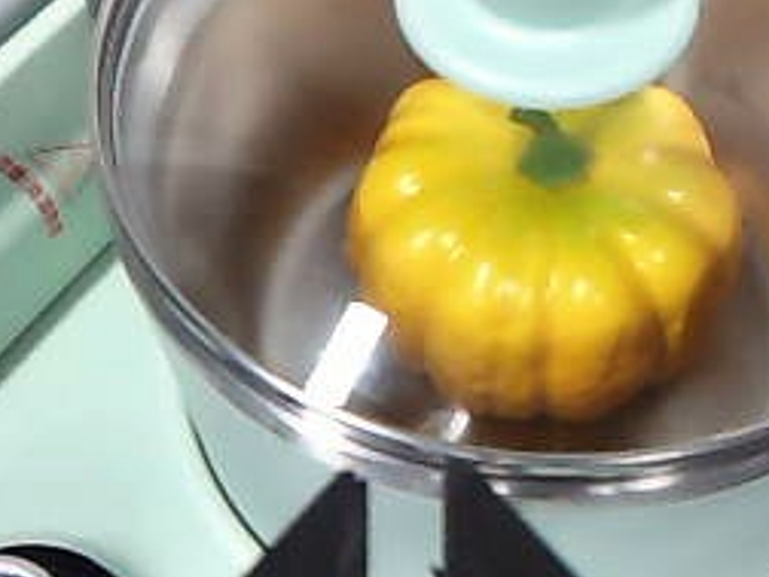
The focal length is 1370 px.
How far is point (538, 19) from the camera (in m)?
0.210
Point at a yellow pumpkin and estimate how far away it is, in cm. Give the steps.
Location: (541, 257)
Edge pixels: (348, 245), (732, 256)
Span in pixels = √((732 − 348)² + (256 − 245)²) = 384 px
Actual span ≈ 7.7 cm
Distance from the camera = focal length × actual span / span in pixels = 1370 × 7.7 / 384 = 27.5 cm
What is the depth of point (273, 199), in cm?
28.9
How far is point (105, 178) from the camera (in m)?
0.225
